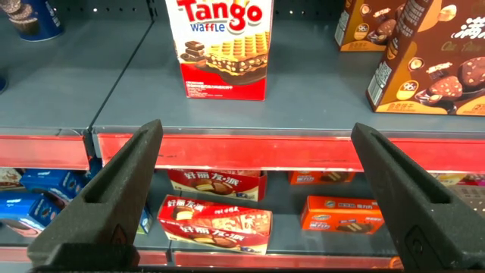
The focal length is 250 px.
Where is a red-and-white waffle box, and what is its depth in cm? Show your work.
Location: (235, 184)
Endpoints: (172, 183), (265, 186)
Apparent size = sqrt((265 - 172)**2 + (186 - 183)**2) = 93 px
Actual size ~ 26.6 cm
Depth = focal length * actual size / apparent size = 250 * 26.6 / 93 = 71.5 cm
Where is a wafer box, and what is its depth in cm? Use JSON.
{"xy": [332, 213], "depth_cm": 59.2}
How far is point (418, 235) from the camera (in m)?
0.076
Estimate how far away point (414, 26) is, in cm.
23.5
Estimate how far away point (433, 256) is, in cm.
7.0
